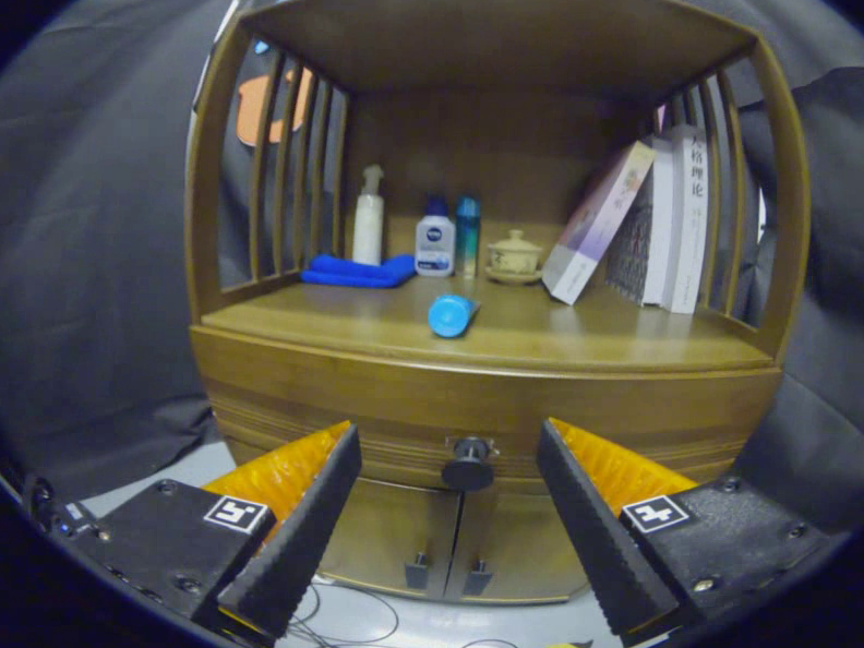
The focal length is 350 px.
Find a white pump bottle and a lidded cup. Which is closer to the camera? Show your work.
White pump bottle: at (369, 216), depth ≈ 54.4 cm
Lidded cup: at (515, 255), depth ≈ 49.2 cm
Depths: 49.2 < 54.4
Answer: lidded cup
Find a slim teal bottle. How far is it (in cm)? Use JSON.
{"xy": [468, 236], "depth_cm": 54.8}
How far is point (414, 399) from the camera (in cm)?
24.6
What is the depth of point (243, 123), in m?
0.785
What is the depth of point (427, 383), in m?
0.242
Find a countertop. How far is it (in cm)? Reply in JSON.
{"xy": [620, 328], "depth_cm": 31.7}
